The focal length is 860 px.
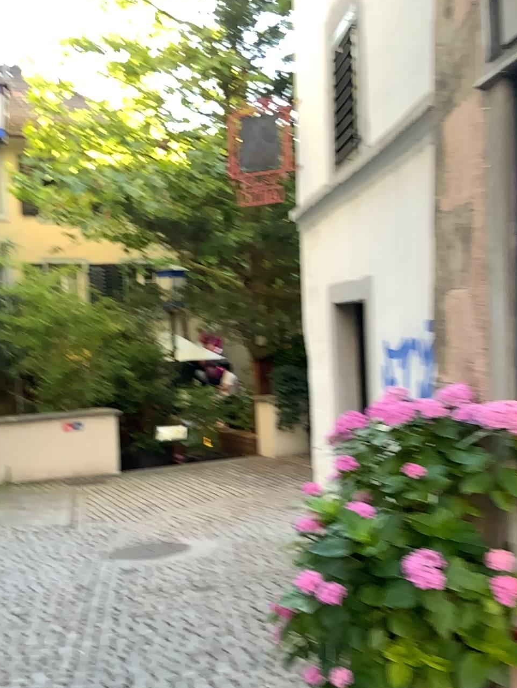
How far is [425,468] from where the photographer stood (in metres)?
2.76

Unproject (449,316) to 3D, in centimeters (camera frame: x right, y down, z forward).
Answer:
(76, -11, 346)

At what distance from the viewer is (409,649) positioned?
2584 millimetres

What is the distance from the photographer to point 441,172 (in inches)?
138

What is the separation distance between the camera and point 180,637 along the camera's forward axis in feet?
15.3

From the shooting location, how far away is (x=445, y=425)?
273 centimetres

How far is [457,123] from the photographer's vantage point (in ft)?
10.8

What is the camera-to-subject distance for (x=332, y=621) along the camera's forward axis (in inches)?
109

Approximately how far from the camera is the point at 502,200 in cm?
274

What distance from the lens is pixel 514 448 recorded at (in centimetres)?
258

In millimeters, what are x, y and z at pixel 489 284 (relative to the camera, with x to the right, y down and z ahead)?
(749, -191, 2812)

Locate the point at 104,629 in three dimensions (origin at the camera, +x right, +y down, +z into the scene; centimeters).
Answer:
(-90, 166, 489)
